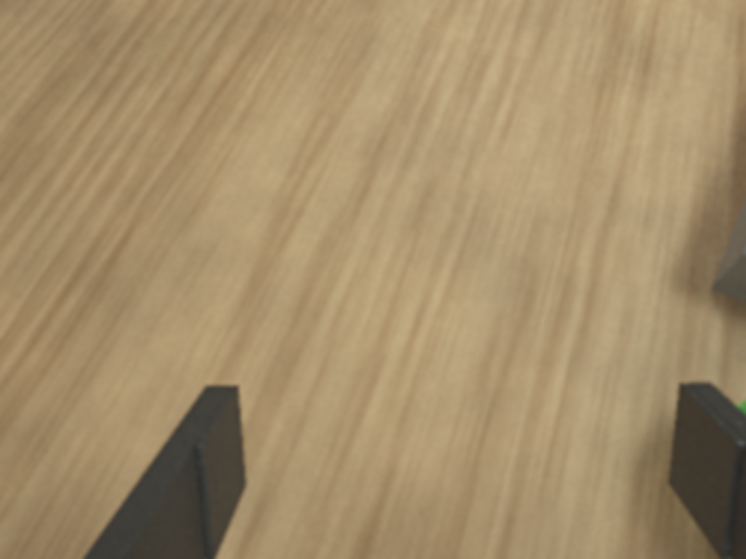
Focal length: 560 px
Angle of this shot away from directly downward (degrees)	26 degrees
